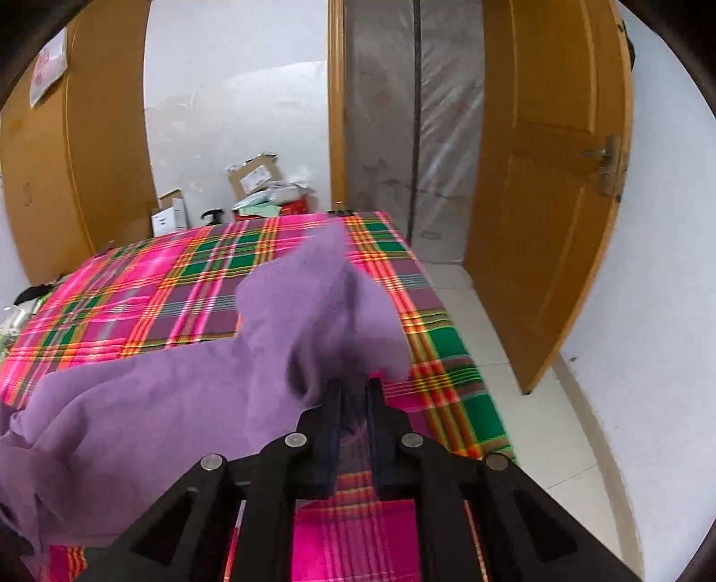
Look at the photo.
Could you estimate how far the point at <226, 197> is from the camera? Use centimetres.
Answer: Around 117.2 centimetres.
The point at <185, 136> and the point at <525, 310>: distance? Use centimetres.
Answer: approx 174.7 centimetres
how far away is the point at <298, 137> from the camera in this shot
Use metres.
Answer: Close to 1.026 metres.
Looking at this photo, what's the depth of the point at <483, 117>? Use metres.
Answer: It's roughly 1.126 metres from the lens.
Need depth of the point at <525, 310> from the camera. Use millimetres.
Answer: Depth: 986 millimetres.
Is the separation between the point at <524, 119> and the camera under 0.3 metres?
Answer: No
